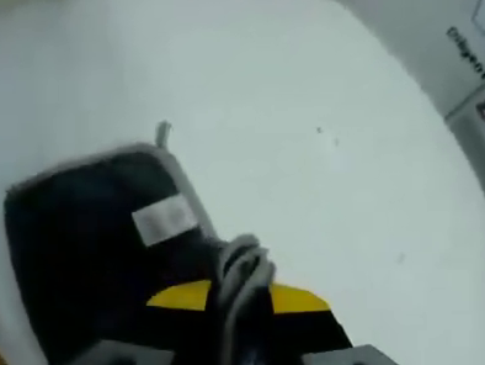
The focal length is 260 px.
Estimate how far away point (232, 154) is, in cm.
29.5
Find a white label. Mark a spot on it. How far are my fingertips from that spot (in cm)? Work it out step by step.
Where the fingertips would meet: at (254, 270), depth ≈ 12.8 cm
White label: at (164, 222), depth ≈ 20.2 cm
Ahead = object depth − fingertip depth = 20.2 − 12.8 = 7.4 cm
Right of the fingertips ≈ -6.7 cm
Down from the fingertips ≈ -0.8 cm
Distance = √(ahead² + right² + down²) = √(7.4² + (-6.7)² + (-0.8)²) = 10.0 cm
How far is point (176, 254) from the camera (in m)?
0.198
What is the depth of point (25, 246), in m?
0.155
